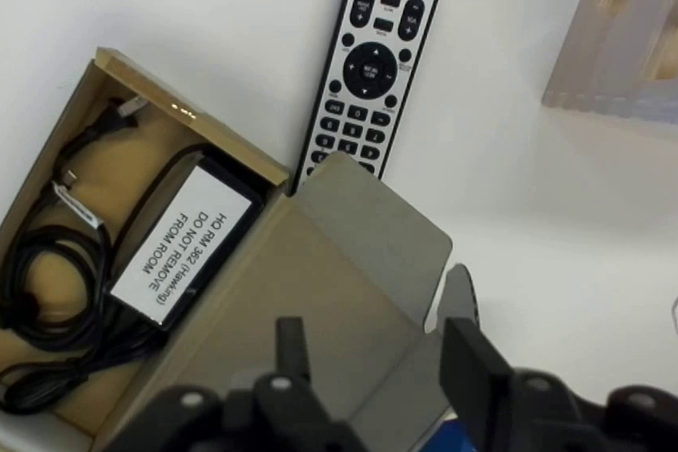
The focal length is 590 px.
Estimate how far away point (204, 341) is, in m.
0.335
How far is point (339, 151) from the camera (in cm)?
34.2
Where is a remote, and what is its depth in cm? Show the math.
Location: (365, 89)
Endpoints: (320, 84), (403, 107)
Apparent size = √((403 - 320)² + (107 - 84)²) = 86 px
Actual size ≈ 4.8 cm
Depth = focal length × actual size / apparent size = 590 × 4.8 / 86 = 32.9 cm
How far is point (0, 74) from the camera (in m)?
0.341
